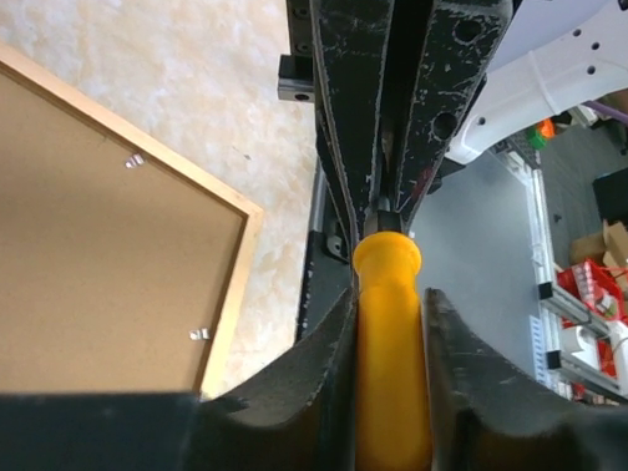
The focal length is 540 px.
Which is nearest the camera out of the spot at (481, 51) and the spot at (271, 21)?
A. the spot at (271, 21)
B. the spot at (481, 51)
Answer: B.
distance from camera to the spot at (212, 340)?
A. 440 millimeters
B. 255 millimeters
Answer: A.
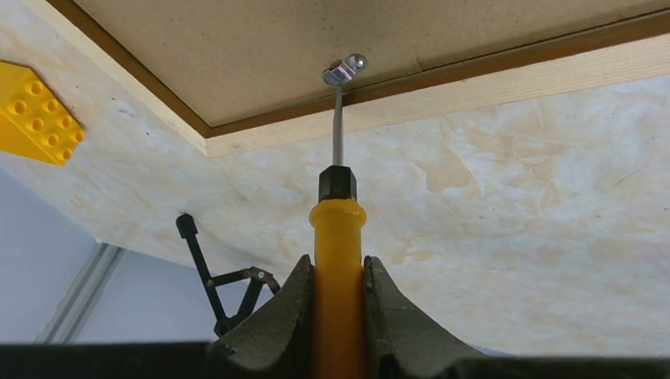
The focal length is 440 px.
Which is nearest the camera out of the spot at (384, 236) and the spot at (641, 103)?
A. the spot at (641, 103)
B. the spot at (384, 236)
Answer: A.
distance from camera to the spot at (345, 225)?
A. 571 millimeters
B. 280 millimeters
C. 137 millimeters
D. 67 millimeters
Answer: C.
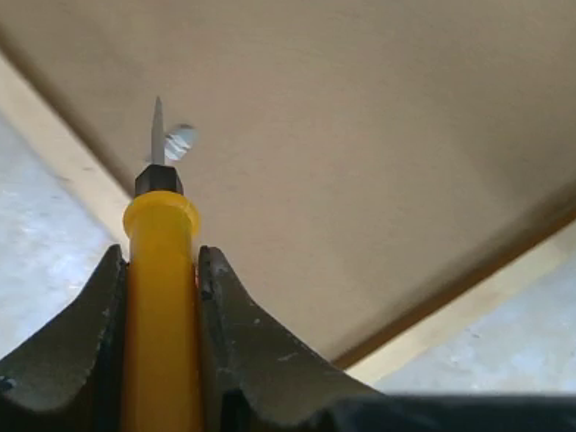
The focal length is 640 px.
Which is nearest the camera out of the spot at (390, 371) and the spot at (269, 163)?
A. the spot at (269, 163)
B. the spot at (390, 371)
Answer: A.
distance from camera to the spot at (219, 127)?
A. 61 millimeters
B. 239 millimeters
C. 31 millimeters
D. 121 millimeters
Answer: B.
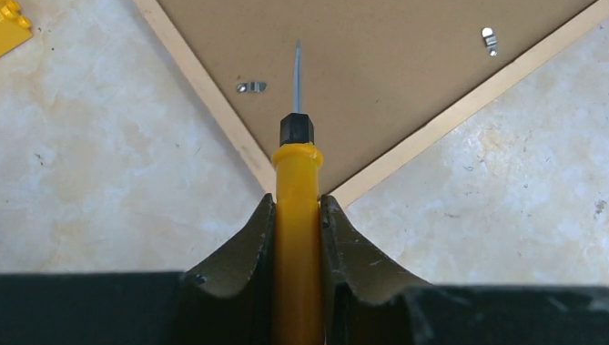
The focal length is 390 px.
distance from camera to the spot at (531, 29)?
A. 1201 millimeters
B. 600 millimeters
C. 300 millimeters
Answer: C.
